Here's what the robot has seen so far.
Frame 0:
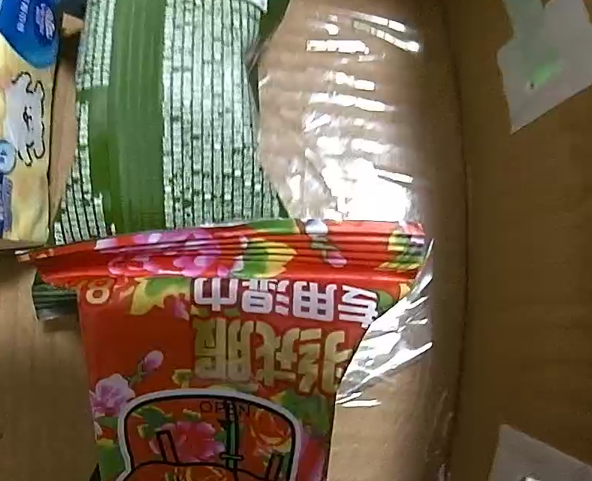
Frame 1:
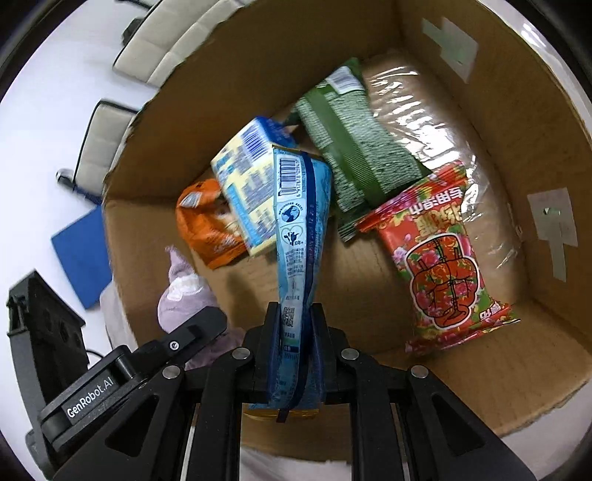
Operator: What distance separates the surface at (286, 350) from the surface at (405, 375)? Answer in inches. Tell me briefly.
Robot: Close to 2.2 inches.
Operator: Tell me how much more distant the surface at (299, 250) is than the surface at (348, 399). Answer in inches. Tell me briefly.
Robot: By about 1.6 inches.
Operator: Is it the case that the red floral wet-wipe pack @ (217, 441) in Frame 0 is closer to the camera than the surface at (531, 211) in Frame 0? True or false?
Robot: true
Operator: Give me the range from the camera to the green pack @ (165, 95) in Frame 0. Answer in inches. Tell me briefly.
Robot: Close to 4.4 inches.
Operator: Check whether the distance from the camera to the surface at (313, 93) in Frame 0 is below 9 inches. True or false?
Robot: true
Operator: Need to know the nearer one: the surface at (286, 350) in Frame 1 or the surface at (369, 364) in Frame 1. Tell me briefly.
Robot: The surface at (369, 364) in Frame 1.
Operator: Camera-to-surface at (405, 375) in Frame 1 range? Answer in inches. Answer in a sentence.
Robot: Its depth is about 2.7 inches.
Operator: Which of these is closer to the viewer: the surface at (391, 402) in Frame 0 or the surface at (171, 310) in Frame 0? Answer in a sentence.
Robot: It looks like the surface at (171, 310) in Frame 0 is nearer.
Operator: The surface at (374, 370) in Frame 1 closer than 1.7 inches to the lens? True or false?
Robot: false
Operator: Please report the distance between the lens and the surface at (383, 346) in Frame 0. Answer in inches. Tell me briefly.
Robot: 6.0 inches from the camera.
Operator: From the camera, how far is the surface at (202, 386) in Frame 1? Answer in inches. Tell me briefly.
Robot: Looks like 2.6 inches.
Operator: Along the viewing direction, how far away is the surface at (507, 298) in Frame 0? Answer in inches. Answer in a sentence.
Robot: It's roughly 5.2 inches from the lens.
